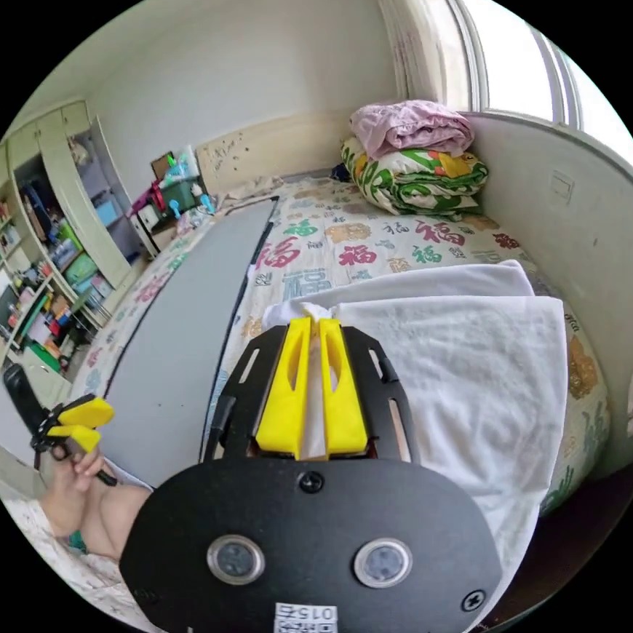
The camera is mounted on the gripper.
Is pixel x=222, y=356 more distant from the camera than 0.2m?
yes
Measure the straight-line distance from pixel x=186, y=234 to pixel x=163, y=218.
0.80m
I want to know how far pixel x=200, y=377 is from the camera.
0.41m
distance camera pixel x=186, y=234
1.21m
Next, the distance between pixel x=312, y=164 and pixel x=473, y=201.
1.39m
